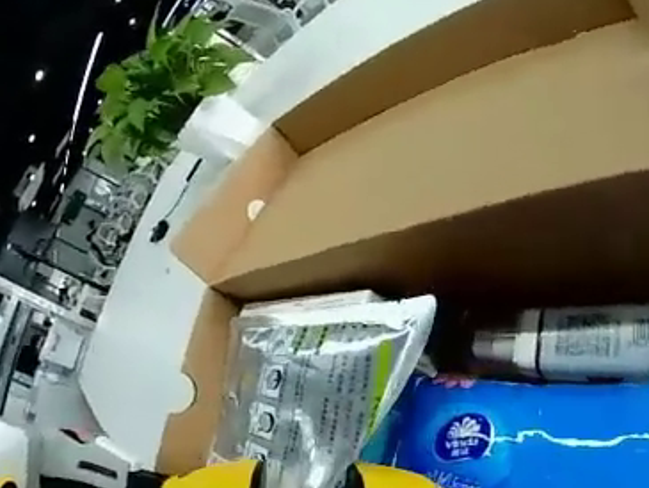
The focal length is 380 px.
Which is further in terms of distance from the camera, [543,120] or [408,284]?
[408,284]

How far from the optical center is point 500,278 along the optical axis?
0.450 feet

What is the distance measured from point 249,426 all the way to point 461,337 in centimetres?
12.1

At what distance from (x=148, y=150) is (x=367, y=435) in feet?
2.451

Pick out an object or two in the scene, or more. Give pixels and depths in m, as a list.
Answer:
- pouch (319,376): 0.162 m
- potted plant (166,84): 0.619 m
- blue pack (585,465): 0.072 m
- silver spray bottle (601,342): 0.109 m

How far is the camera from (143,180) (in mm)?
5679

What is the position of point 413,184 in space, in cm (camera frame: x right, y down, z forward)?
(3.8, -2.6, 15.6)

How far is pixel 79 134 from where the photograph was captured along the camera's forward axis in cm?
498.5

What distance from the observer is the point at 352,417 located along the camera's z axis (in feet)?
0.453

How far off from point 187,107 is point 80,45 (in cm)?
485.3

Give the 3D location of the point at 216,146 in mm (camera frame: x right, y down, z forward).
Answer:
(-217, -204, 732)

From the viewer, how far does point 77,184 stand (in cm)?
533.1

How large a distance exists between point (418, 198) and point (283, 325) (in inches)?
4.12

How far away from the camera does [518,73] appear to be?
6.72 inches

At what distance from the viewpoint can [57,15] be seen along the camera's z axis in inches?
107.38

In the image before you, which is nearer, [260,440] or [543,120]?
[543,120]

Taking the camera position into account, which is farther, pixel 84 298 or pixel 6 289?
pixel 84 298

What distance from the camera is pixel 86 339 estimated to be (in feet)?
6.409
